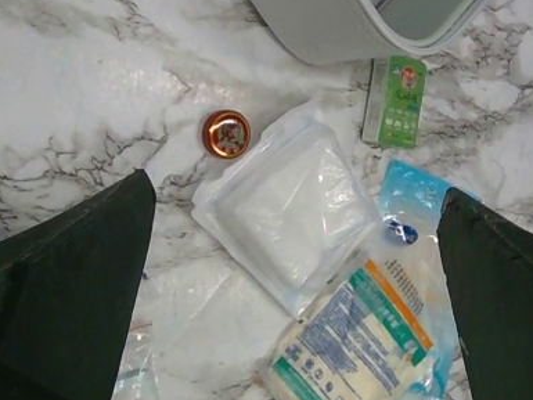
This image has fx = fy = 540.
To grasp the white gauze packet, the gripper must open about 8.3 centimeters.
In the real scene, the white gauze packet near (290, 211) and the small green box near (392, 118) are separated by 9.6 centimeters, point to point.
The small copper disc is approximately 2.5 centimeters in width.
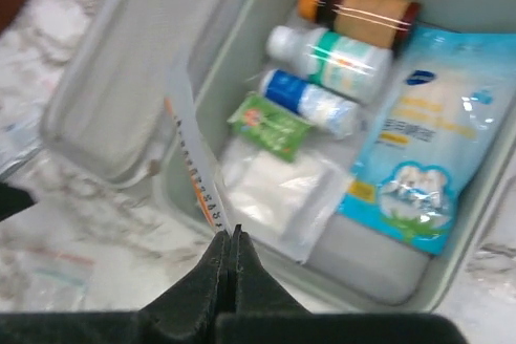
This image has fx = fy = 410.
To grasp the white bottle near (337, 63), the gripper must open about 4.2 centimeters.
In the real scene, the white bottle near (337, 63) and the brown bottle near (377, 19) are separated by 4.7 centimeters, point to point.
